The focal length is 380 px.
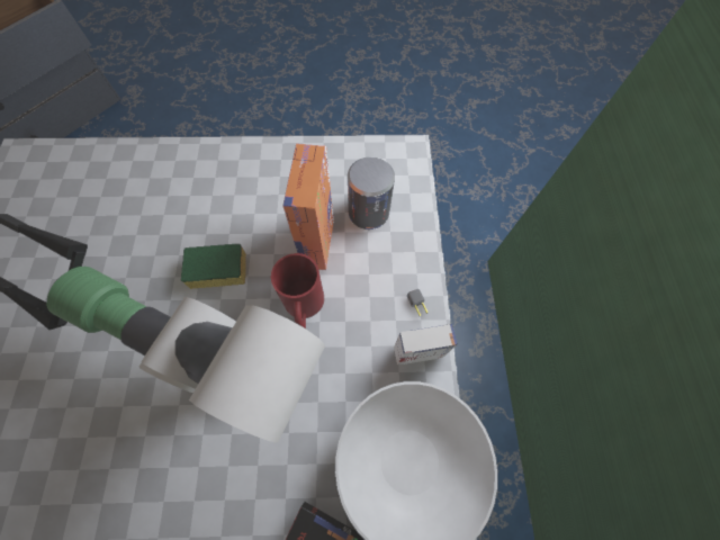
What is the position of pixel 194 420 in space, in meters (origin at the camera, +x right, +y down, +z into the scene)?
(-0.237, 0.214, 0.543)

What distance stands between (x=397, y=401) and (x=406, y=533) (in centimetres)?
15.5

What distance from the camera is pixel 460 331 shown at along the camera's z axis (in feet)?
4.092

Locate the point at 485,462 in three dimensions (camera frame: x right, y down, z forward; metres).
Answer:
(0.159, 0.245, 0.483)

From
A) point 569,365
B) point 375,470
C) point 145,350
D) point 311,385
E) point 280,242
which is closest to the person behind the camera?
point 145,350

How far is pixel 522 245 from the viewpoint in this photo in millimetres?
1068

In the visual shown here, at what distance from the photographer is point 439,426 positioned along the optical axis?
0.532 m

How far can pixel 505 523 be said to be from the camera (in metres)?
1.036

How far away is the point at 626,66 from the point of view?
1.751 meters

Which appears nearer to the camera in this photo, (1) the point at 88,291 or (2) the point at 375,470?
(1) the point at 88,291

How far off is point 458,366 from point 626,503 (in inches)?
22.18

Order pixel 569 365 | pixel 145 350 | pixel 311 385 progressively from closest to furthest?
pixel 145 350 → pixel 311 385 → pixel 569 365

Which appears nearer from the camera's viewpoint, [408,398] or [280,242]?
[408,398]

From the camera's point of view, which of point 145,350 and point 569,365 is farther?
point 569,365

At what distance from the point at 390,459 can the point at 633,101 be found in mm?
696

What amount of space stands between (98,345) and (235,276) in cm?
23.3

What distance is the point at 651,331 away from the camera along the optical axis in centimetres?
60.9

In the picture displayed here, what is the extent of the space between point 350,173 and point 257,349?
0.383 m

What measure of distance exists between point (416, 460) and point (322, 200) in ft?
1.239

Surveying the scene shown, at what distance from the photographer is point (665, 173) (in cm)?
57.8

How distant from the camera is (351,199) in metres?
0.607

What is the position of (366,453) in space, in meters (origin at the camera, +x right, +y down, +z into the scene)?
(0.008, 0.250, 0.518)

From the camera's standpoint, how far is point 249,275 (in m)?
0.632
